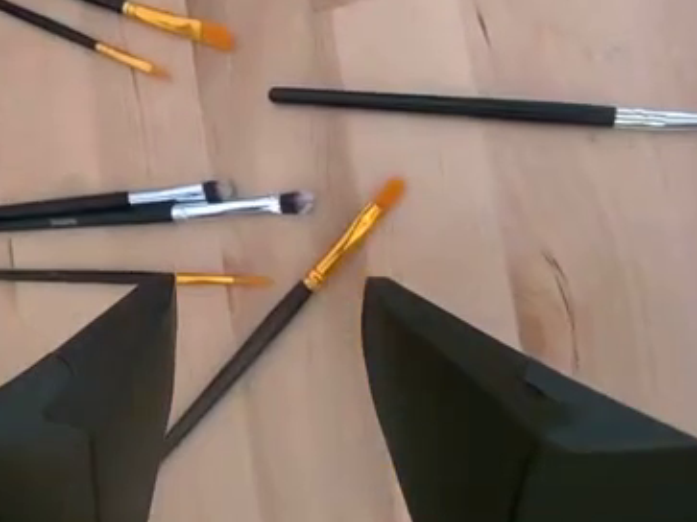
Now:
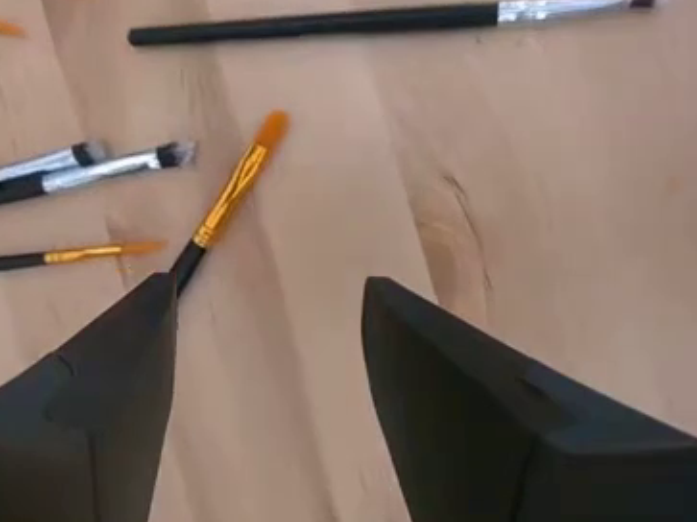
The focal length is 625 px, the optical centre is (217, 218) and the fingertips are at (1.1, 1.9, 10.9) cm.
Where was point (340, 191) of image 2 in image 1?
[445, 257]
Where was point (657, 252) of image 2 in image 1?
out of view
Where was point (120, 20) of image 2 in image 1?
[260, 77]
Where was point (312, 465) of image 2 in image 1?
[383, 505]
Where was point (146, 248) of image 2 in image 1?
[256, 283]
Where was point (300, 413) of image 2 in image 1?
[379, 455]
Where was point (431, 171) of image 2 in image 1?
[533, 250]
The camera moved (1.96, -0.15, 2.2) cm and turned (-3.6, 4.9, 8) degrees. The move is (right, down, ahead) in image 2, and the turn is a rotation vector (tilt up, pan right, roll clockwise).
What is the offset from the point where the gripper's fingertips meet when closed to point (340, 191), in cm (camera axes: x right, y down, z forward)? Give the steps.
Match in image 1: (445, 257)
Lens distortion: small
Corrected for the turn = (445, 257) rotated by (3.6, -4.9, -8) degrees = (387, 190)
Shift in x = 387 - 340 = 47 px
Pixels from centre = 387 - 217 = 170 px
Depth = (focal length · move right - pixels from centre · move ahead) / shift = (625 · 1.96 - 170 · 2.2) / 47 = (1225 - 374) / 47 = 851 / 47 = 18.1 cm
Right of the camera = (x - centre x) · depth / focal length = (340 - 217) · 18.1 / 625 = 3.6 cm
Down from the camera = (y - centre y) · depth / focal length = (191 - 218) · 18.1 / 625 = -0.8 cm
Offset = (right, down, depth) - fingertips = (3.6, -0.8, 18.1) - (1.1, 1.9, 10.9) = (2.5, -2.7, 7.2) cm
Between the fingers? no
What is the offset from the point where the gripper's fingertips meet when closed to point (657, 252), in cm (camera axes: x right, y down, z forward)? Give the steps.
Match in image 1: out of view, so can't triangulate
Estimated depth ≈ 15.8 cm
Right of the camera ≈ 11.3 cm
Down from the camera ≈ 0.9 cm
Offset = (right, down, depth) - fingertips = (11.3, 0.9, 15.8) - (1.1, 1.9, 10.9) = (10.2, -1.0, 4.9) cm
Between the fingers? no
